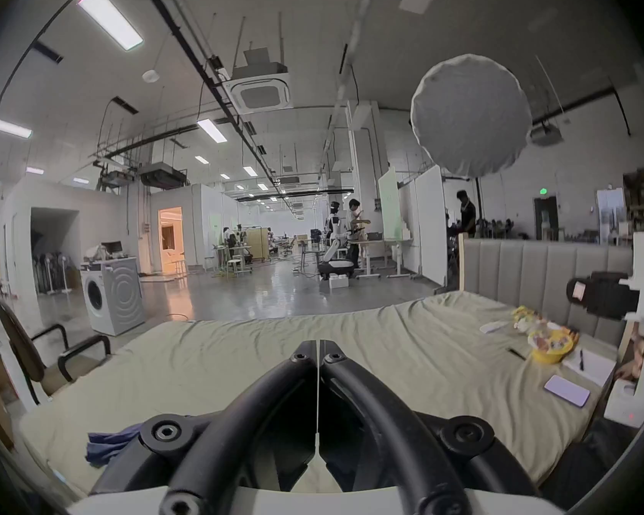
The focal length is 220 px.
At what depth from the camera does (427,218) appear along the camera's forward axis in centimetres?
318.7

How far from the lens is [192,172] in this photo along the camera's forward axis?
6.611 metres

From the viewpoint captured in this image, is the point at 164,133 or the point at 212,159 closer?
the point at 164,133

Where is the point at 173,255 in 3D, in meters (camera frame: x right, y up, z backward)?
(-5.027, 0.014, -6.293)

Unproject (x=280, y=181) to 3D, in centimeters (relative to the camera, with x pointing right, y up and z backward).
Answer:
(-149.9, 274.0, -743.8)

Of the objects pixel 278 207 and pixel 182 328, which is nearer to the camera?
pixel 182 328

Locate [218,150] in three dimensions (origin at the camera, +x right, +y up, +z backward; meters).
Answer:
(-3.724, 3.829, -6.663)

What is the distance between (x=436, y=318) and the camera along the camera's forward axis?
0.956m

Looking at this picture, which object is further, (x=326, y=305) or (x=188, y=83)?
(x=188, y=83)

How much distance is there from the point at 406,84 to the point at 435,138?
5.458 m

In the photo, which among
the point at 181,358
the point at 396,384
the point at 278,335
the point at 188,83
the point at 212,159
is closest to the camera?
the point at 396,384

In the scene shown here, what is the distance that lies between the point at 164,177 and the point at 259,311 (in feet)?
18.896

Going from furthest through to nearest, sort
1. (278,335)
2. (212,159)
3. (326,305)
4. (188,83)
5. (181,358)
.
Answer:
(212,159) > (188,83) > (326,305) > (278,335) > (181,358)

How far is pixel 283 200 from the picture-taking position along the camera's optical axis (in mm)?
7286

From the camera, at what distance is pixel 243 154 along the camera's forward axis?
22.457ft

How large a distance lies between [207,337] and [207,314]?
2.150 meters

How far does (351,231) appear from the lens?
4.239m

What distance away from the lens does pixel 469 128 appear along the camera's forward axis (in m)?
0.994

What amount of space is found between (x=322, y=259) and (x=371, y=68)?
4.933 m

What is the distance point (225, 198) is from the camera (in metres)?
7.092

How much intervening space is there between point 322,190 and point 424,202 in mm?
4627

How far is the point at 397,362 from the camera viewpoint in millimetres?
674

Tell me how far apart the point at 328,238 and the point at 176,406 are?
13.745ft
